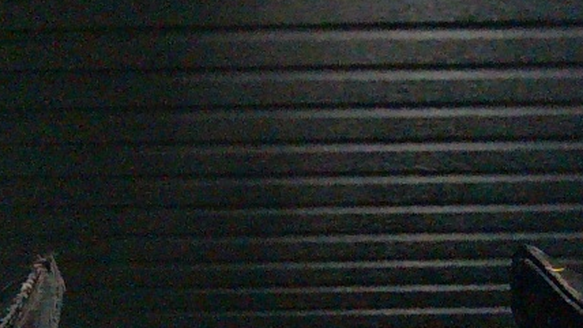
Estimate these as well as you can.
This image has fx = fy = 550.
1. Hey, is the slats at <303, 91> within 9.2 centimetres of your fingertips right now? Answer yes or no.
no
